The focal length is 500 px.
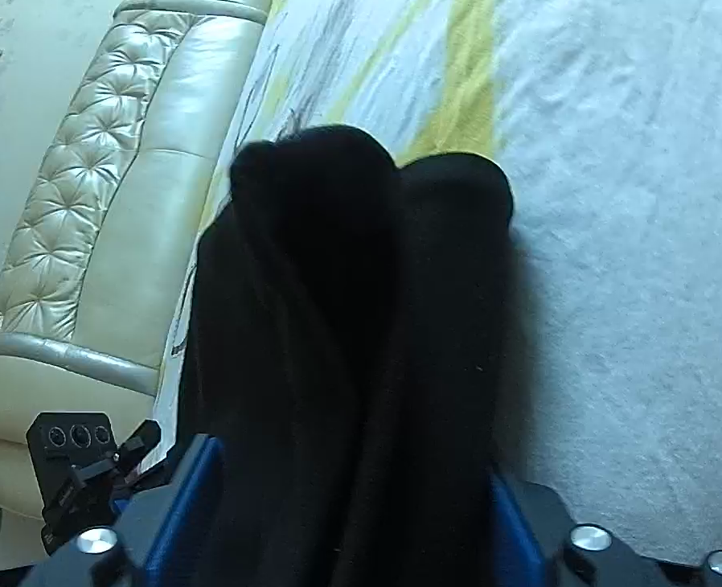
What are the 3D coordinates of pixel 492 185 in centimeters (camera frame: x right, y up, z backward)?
(3.1, 2.6, -11.1)

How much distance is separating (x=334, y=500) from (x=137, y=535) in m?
0.04

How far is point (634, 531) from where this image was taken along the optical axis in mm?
74

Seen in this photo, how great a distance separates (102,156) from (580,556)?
57.85 inches

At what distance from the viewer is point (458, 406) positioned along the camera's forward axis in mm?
95

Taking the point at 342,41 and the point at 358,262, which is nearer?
the point at 358,262

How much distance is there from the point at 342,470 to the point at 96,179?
4.551 ft

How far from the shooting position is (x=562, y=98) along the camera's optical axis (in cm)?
12.4

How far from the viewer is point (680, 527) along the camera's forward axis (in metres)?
0.07

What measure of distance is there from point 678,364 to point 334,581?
0.08m

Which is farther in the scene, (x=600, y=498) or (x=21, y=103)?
(x=21, y=103)

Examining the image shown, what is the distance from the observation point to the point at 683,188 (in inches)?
3.28

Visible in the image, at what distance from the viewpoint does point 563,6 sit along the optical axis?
0.13 meters

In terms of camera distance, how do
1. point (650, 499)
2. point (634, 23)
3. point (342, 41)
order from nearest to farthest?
point (650, 499) → point (634, 23) → point (342, 41)

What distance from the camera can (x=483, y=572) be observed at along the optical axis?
0.09 m

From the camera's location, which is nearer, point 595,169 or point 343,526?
point 343,526

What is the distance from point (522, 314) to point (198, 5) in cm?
169.8

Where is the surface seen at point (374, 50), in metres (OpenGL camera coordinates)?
(0.010, 0.163, -0.301)

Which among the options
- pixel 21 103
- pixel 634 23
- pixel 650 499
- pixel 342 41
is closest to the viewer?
pixel 650 499

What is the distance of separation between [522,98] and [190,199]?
3.958 feet

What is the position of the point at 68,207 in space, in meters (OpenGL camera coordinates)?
(-0.801, 0.246, -1.174)

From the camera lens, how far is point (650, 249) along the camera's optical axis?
0.09 m

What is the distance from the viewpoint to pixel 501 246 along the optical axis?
11.1 centimetres
